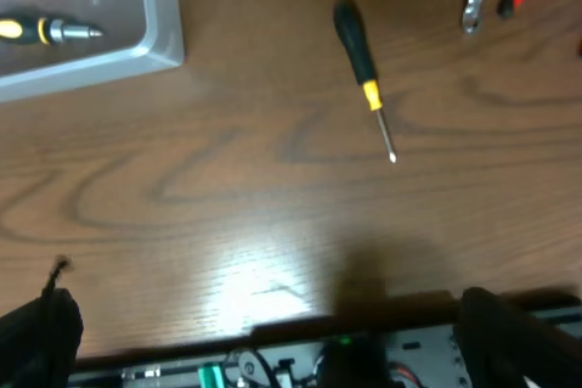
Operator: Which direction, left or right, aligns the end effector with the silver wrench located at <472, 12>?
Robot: right
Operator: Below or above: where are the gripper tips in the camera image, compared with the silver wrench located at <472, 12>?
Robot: below
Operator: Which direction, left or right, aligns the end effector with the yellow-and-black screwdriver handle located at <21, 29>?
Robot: left
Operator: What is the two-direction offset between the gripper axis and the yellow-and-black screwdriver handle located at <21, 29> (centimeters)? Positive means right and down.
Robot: [-23.9, -4.3]
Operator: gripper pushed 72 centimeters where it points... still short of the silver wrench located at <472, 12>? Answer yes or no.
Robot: no
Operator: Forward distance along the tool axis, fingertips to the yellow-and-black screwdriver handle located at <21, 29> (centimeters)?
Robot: 33.0
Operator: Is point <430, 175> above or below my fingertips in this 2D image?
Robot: above
